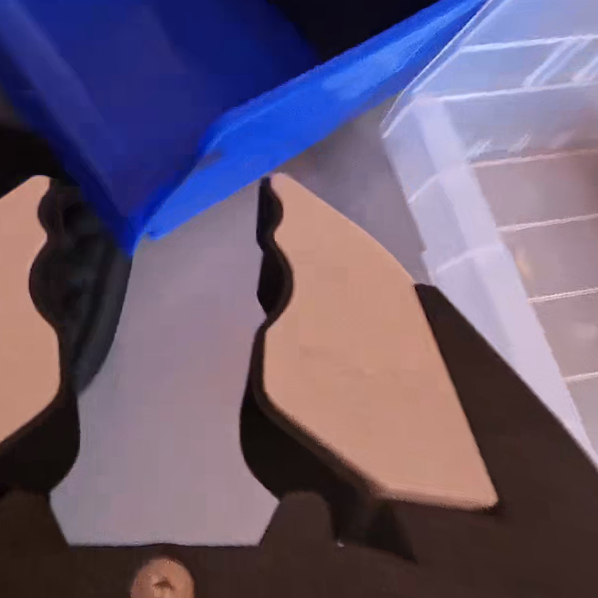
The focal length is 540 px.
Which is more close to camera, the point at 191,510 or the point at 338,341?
the point at 338,341
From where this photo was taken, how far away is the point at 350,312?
roughly 92 millimeters
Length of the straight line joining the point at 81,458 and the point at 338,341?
roughly 156 millimeters
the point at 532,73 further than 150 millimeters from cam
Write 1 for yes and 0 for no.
1
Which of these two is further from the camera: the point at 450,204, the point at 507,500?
the point at 450,204
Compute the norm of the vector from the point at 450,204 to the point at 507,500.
roughly 168 millimeters
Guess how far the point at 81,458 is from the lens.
roughly 203 millimeters
